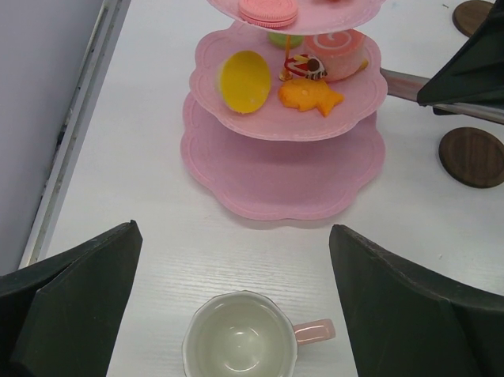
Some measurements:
Q: right of the claw: the pink pastry at (270, 13)? Reply YES or NO.
A: YES.
Q: Is the pink mug at (243, 339) at a distance of less than 400 mm from the tips of the gripper fingers? Reply YES or NO.
A: YES.
Q: How far must you still advance to be level with the round yellow pastry at (243, 81)? Tell me briefly.
A: Around 200 mm forward.
